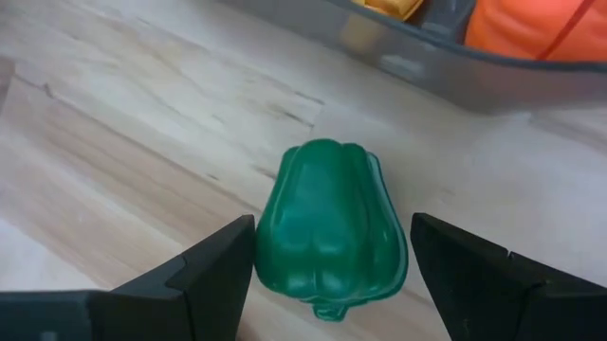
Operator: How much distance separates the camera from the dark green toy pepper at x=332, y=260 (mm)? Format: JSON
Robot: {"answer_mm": 83}
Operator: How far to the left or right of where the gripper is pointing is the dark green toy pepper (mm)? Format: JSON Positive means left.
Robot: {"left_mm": 3}
